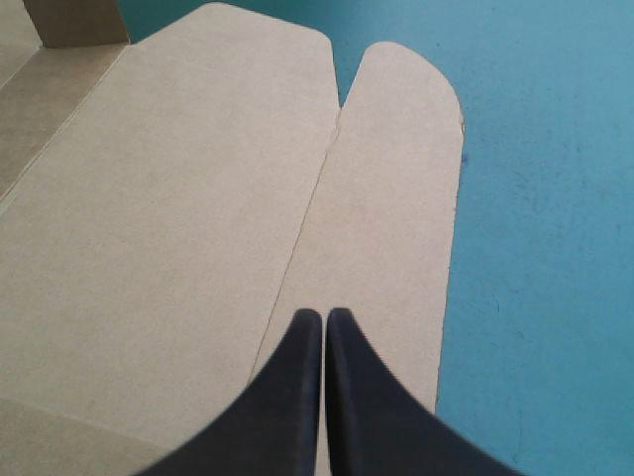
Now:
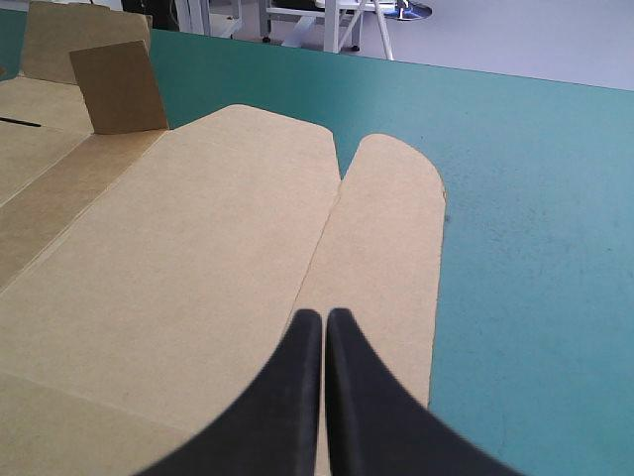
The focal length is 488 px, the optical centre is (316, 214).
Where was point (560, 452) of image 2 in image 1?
[581, 457]
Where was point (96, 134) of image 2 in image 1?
[45, 47]
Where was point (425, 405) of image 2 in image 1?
[432, 404]
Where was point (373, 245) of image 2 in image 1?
[377, 197]
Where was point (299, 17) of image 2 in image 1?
out of view
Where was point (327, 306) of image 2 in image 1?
[322, 281]
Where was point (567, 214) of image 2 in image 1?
[605, 149]
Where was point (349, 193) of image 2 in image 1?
[348, 128]
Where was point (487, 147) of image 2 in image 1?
[516, 57]
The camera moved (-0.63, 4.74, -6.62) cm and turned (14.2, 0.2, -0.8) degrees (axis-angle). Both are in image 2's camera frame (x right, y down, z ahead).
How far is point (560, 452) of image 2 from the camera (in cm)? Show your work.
Match in image 1: (581, 457)
Lens distortion: small
Corrected for the turn = (581, 457) rotated by (-14.2, -0.2, 0.8) degrees = (622, 637)
Parallax in y = 637 - 452 = 185 px
Pixels from centre = 637 - 214 = 423 px
Depth = (focal length * move down - pixels from centre * move ahead) / parallax = (488 * 4.74 - 423 * (-6.62)) / 185 = (2313.12 - (-2800.26)) / 185 = 5113.38 / 185 = 27.6 cm
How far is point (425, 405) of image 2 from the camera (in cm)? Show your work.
Match in image 1: (432, 404)
Lens distortion: small
Corrected for the turn = (432, 404) rotated by (-14.2, -0.2, 0.8) degrees = (443, 563)
Parallax in y = 563 - 405 = 158 px
Pixels from centre = 563 - 214 = 349 px
Depth = (focal length * move down - pixels from centre * move ahead) / parallax = (488 * 4.74 - 349 * (-6.62)) / 158 = (2313.12 - (-2310.38)) / 158 = 4623.5 / 158 = 29.3 cm
